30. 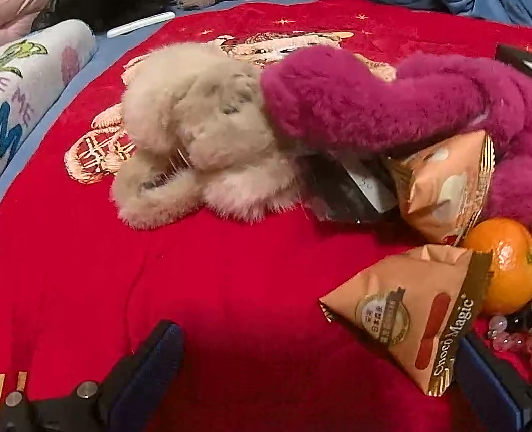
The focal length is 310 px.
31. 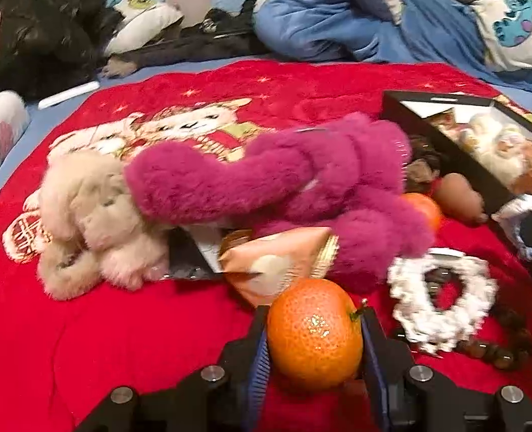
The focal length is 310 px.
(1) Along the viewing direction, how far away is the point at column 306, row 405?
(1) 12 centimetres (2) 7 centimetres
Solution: (1)
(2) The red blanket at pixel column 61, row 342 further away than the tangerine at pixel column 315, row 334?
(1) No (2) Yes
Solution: (2)
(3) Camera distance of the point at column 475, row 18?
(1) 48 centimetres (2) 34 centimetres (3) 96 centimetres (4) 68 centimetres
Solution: (4)
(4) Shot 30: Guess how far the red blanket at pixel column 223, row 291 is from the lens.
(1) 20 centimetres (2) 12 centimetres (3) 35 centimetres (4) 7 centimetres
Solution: (2)
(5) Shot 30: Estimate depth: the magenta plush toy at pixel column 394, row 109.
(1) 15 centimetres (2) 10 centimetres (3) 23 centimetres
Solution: (2)
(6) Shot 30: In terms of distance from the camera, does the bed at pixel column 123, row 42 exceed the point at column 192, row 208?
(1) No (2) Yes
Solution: (2)
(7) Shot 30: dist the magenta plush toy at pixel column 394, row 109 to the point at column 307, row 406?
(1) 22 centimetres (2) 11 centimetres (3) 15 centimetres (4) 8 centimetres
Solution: (2)
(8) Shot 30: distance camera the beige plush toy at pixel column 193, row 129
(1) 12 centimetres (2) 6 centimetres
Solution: (1)
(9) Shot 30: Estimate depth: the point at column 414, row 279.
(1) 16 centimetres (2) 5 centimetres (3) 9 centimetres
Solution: (3)
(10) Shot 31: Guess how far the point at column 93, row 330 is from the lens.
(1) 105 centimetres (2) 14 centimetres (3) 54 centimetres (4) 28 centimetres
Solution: (2)
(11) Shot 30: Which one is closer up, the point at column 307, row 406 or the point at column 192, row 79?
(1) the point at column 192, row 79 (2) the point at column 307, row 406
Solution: (2)
